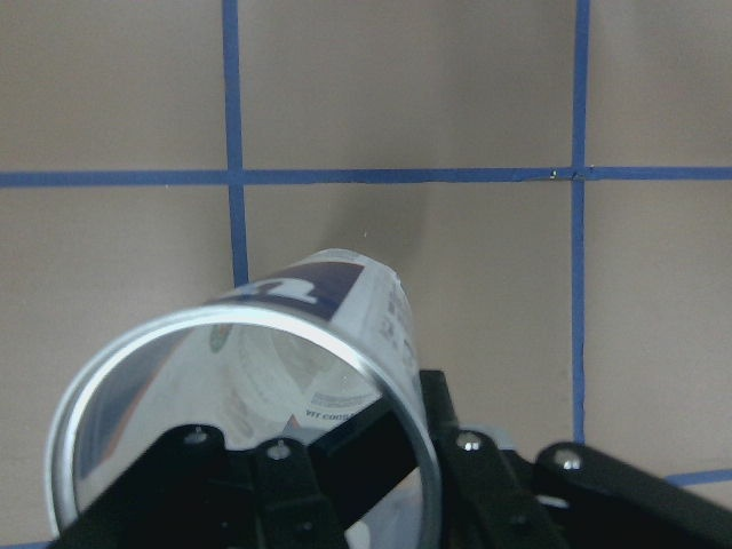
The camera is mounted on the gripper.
I need to know: is point x=693, y=421 over 100 centimeters from the camera? -> Nope
From the camera's viewpoint, is point x=113, y=500 closer in than point x=358, y=452? -> Yep
How far back from the lens is point x=566, y=81? Reply in plain English. -> The camera is separated from point x=566, y=81 by 38.2 centimeters.
Of point x=666, y=279 and point x=188, y=32, which has the smaller depth? Reply in plain English. -> Depth-wise, of point x=666, y=279 and point x=188, y=32, the nearer is point x=188, y=32.
distance camera point x=683, y=360
Reply in plain English. -> The camera depth at point x=683, y=360 is 40.9 centimeters.
